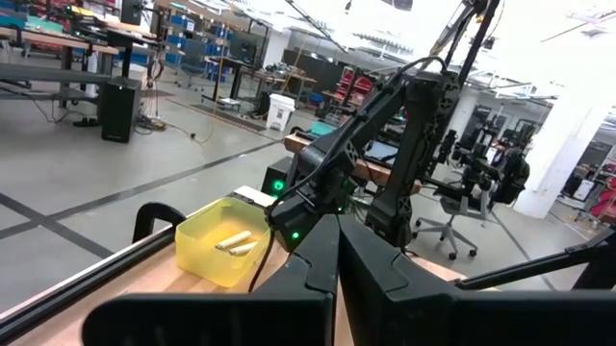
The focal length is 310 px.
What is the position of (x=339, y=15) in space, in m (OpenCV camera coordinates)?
(0.475, -2.593, 5.029)

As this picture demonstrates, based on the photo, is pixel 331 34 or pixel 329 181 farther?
pixel 331 34

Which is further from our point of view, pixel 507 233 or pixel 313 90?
pixel 313 90

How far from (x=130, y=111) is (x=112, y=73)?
41.58 inches

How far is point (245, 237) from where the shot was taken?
641 millimetres

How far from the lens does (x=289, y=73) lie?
17.663ft

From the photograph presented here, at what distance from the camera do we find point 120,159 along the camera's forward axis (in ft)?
9.41

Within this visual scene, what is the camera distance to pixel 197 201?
8.430 feet

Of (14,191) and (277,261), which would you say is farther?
(14,191)

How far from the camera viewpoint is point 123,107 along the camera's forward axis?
314.1cm

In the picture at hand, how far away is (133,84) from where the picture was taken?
3256 millimetres

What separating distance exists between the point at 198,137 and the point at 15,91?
1809 millimetres

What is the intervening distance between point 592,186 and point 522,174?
11.808ft

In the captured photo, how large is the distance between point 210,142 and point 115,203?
196.7 centimetres

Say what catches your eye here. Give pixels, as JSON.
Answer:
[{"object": "yellow bin", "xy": [226, 244]}]

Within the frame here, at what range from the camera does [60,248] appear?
5.421 ft

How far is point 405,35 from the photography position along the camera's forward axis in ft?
15.87

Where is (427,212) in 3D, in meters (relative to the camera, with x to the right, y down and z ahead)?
(1.395, 0.442, 3.684)
